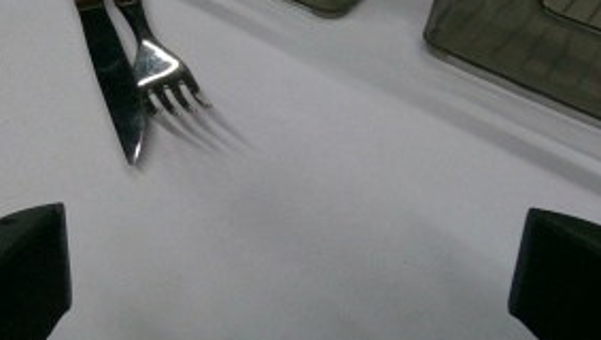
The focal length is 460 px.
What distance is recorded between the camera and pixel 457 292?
135mm

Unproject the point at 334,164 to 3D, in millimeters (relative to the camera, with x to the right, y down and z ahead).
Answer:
(11, -2, 163)

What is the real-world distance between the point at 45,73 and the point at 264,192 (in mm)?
114

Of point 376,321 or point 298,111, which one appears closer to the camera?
point 376,321

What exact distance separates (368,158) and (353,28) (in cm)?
7.5

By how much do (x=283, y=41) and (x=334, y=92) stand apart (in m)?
0.04

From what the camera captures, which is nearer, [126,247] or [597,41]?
[126,247]

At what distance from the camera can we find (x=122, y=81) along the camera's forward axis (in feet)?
0.58

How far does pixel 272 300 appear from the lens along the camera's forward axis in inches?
5.13

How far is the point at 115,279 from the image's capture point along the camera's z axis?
131 millimetres

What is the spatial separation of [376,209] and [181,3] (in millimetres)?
144

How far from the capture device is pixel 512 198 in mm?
157

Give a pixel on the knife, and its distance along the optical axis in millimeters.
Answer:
[111, 66], 183 millimeters

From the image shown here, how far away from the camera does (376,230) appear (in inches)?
5.78

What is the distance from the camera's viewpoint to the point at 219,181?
15.6cm

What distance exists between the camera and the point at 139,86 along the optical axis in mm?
178

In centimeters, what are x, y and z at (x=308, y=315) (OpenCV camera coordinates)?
(0.2, 4.0, 12.8)
